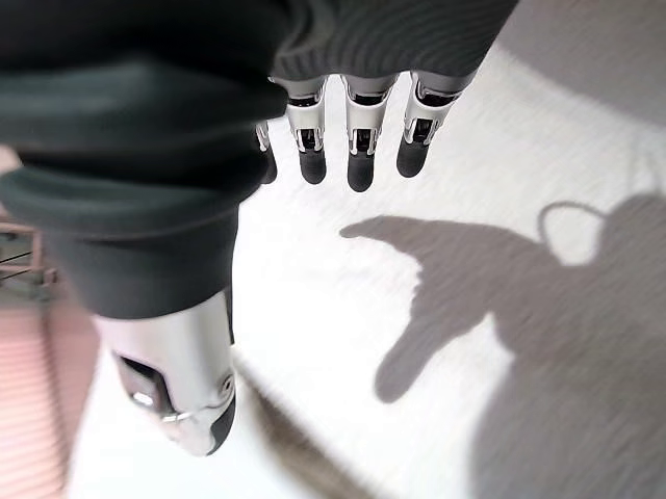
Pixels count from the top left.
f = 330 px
Measure how much further back the point at column 410, row 165 is relative to the point at column 193, row 432. In cm, please. Format: JSON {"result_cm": 8}
Say the depth of the point at column 312, row 50. In cm, please. Format: JSON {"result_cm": 7}
Estimate the camera's range to the point at column 454, row 29. In cm, please. Format: JSON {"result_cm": 7}
What's the distance to the point at column 85, row 300 from the camera position? In cm, please. Format: JSON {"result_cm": 6}
From where this photo was taken, how far away is the point at column 340, row 59? In cm, please. Format: JSON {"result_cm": 8}
how far is it the point at column 410, row 165 to the point at column 312, row 50
In cm, please. Format: JSON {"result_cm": 11}
the point at column 432, row 52 further than 4 cm from cam
Format: JSON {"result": true}
How much is the distance from the point at column 454, row 29 to the point at column 193, row 432? In cm, please. Format: JSON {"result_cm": 11}
